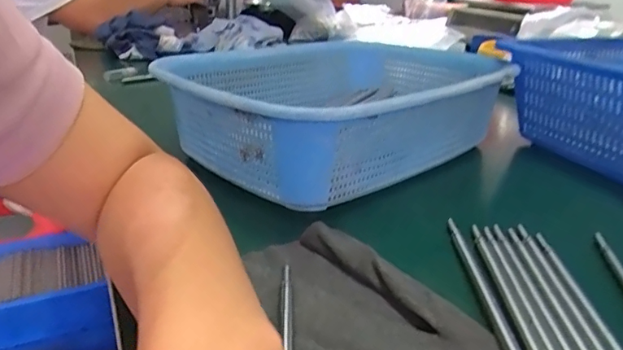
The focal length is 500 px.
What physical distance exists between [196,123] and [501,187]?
366 millimetres

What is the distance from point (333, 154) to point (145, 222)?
0.541 ft

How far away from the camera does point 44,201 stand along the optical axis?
0.903ft

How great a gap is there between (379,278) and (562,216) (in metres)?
0.308

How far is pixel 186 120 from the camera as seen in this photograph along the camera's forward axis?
1.448 feet

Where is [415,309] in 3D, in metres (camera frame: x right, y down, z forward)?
(0.055, 0.072, 0.270)

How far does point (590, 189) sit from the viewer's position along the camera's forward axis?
483 mm

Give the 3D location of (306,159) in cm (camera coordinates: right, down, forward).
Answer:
(-0.4, -1.1, 37.2)

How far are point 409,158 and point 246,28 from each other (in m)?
0.681

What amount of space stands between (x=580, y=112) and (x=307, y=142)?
278 millimetres

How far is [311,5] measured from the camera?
109.7 centimetres

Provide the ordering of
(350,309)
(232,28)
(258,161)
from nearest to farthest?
(350,309)
(258,161)
(232,28)

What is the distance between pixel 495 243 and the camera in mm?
345

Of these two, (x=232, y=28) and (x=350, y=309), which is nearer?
(x=350, y=309)

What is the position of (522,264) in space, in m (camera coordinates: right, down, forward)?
(0.135, 0.057, 0.322)

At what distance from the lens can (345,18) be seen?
3.589ft

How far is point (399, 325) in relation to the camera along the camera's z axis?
268 mm

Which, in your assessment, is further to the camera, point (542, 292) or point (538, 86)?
point (538, 86)

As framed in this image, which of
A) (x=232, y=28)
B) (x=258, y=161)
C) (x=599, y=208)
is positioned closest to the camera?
(x=258, y=161)

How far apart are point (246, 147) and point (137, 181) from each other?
12.8 cm

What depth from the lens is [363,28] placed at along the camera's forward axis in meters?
1.060

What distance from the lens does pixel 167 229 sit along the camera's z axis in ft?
0.741

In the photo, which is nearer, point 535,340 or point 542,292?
point 535,340
